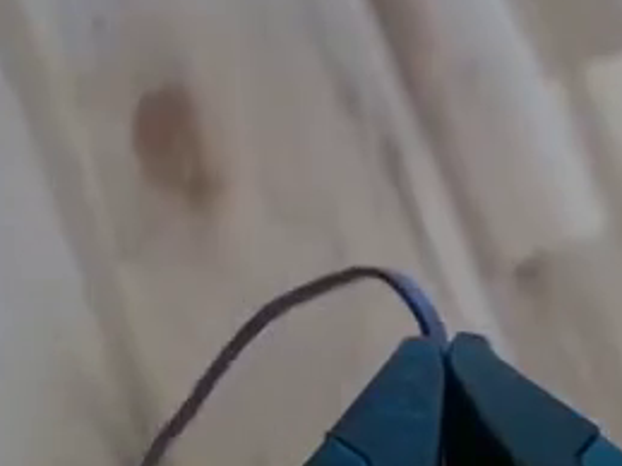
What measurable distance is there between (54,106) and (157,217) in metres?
0.037

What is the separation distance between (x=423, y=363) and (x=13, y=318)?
122mm

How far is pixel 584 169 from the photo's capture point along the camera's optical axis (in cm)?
22.1

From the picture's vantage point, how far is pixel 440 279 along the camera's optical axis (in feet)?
0.671

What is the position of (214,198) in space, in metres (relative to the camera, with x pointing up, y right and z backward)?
(0.009, -0.024, -0.198)

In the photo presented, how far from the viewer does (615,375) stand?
0.207 m

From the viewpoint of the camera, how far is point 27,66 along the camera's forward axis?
0.198m

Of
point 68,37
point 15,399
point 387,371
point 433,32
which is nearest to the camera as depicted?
point 387,371

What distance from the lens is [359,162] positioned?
8.20 inches

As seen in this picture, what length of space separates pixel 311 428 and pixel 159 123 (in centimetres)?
8.5

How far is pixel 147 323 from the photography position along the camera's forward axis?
188 millimetres

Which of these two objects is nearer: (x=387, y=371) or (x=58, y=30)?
(x=387, y=371)

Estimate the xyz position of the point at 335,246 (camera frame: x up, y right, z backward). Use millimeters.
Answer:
(-3, 7, -201)

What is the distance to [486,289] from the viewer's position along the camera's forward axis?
8.12 inches

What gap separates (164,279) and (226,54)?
0.062 metres

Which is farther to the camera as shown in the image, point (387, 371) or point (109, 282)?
point (109, 282)

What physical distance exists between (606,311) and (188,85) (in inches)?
5.06

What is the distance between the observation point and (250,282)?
0.195 metres

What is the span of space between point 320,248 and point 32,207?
0.070 m

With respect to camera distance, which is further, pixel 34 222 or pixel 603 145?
pixel 603 145

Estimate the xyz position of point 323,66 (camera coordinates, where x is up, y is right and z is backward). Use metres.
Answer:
(0.045, 0.004, -0.213)

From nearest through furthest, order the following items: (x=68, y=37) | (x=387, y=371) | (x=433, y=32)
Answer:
(x=387, y=371)
(x=68, y=37)
(x=433, y=32)

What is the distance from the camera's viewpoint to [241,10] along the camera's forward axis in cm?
21.2
